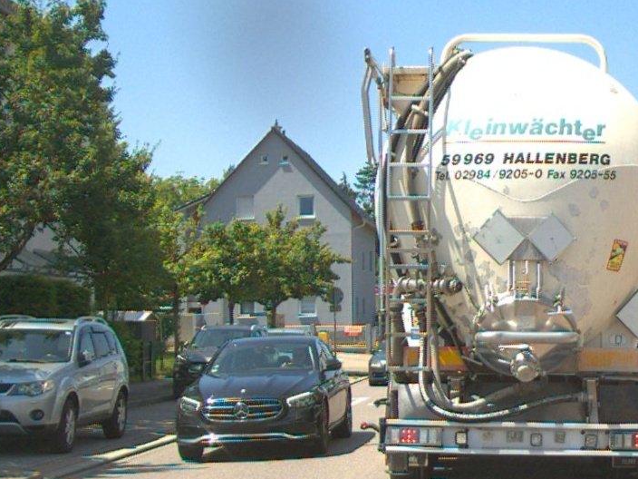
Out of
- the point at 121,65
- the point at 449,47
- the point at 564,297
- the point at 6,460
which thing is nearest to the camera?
the point at 564,297

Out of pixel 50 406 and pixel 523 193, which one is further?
pixel 50 406

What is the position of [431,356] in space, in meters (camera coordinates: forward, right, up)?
(11.48, 0.88, -0.88)

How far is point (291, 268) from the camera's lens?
5093cm

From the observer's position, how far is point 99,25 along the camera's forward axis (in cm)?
2542

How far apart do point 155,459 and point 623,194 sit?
31.0 ft

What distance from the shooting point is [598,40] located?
12160mm

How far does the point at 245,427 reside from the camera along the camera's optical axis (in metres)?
18.5

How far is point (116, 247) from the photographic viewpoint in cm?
2607

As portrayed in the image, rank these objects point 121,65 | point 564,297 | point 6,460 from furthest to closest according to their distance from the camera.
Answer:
point 121,65 → point 6,460 → point 564,297

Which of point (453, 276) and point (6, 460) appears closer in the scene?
point (453, 276)

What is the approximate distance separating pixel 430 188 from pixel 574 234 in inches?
47.3

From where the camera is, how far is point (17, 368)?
766 inches

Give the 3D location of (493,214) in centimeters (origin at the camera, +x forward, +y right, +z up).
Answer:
(1147, 136, 19)

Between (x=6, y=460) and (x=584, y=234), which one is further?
(x=6, y=460)

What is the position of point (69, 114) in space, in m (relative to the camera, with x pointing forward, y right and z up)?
(24.68, -3.98, 1.90)

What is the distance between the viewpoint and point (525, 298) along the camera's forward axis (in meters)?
11.2

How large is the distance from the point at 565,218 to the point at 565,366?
1214 mm

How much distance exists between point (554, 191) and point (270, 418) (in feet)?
26.0

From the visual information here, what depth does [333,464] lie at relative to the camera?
1718 cm

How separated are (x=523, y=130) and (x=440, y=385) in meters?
2.04

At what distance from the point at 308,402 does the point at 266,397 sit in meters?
0.63

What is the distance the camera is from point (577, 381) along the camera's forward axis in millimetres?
14085
